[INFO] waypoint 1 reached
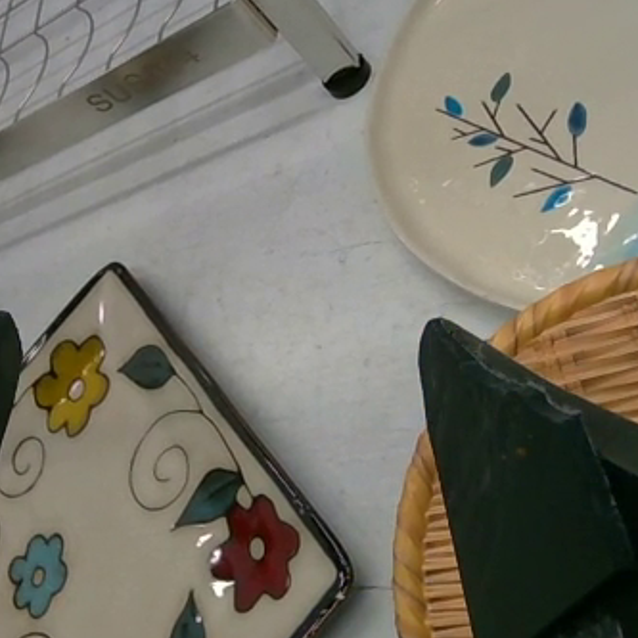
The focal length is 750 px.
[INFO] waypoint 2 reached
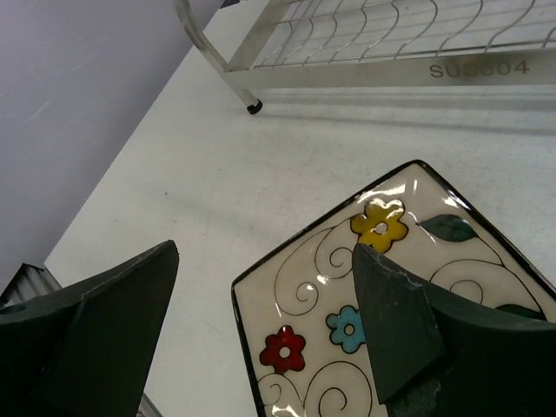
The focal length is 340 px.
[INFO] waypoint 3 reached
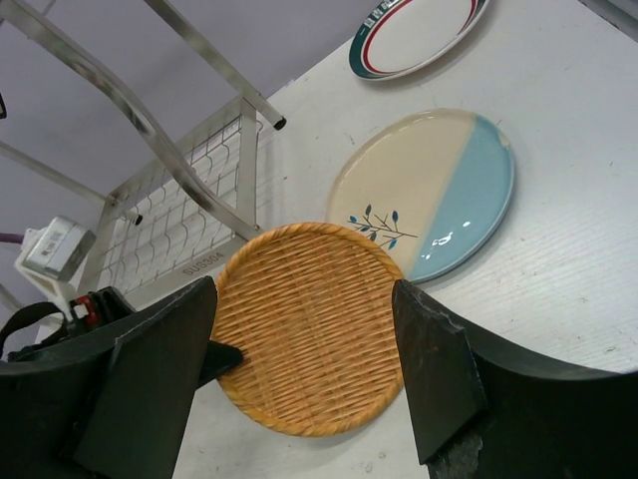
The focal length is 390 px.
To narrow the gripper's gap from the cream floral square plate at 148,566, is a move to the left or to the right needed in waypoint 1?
left
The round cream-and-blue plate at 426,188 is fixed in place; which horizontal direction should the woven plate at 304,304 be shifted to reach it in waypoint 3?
right
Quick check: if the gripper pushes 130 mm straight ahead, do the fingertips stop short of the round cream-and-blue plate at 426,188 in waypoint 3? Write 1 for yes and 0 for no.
1
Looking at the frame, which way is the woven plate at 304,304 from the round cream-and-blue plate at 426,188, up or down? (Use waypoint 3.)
down
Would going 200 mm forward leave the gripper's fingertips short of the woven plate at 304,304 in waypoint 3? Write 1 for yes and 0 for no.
0
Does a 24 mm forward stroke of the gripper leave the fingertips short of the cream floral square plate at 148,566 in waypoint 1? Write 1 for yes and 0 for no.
0
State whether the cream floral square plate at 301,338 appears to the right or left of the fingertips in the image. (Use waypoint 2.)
right
